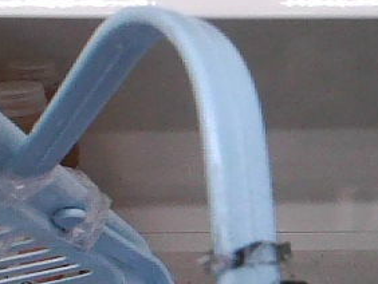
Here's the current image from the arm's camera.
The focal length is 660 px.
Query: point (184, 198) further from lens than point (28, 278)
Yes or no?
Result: Yes
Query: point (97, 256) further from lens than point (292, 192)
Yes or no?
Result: No
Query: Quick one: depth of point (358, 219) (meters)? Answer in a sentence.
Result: It's roughly 0.637 m from the lens.
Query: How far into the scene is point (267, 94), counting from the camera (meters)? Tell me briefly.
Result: Approximately 0.601 m.
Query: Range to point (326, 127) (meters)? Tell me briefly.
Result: Close to 0.615 m.
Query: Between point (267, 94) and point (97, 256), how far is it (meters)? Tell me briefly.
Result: roughly 0.350 m
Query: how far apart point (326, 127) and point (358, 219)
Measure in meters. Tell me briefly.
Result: roughly 0.098 m
